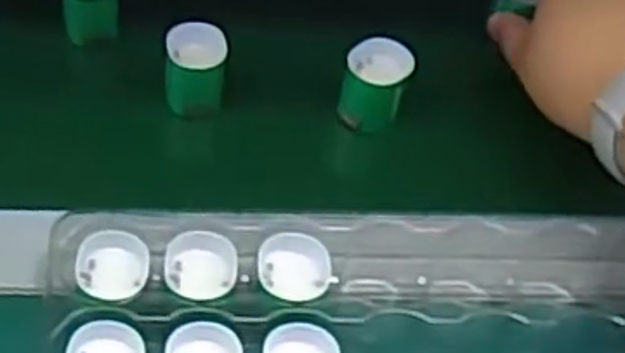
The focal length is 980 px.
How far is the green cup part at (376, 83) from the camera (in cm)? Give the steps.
Edge pixels: (391, 37), (353, 130)
Actual size ≈ 4.8 cm
Size in pixels = √((391 - 353)² + (130 - 37)²) = 100 px
Distance from the camera = focal length × actual size / size in pixels = 980 × 4.8 / 100 = 47.0 cm
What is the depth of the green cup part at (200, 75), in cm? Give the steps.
Edge pixels: (196, 21), (196, 117)
Actual size ≈ 4.7 cm
Size in pixels = 117 - 21 = 96 px
Distance from the camera = focal length × actual size / size in pixels = 980 × 4.7 / 96 = 48.0 cm
